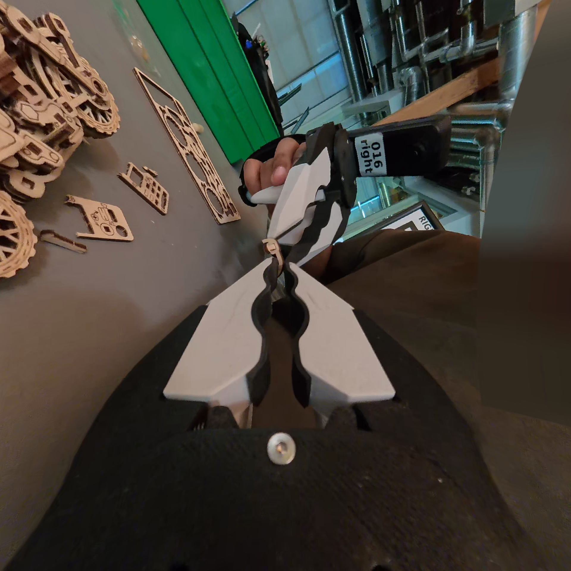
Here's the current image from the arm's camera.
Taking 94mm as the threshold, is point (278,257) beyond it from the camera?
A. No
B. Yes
B
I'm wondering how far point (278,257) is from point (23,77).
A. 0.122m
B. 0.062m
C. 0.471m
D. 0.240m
A
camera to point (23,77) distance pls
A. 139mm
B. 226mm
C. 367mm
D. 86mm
D
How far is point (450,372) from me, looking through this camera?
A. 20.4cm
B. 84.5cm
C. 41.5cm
A
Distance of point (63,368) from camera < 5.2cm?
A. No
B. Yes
A
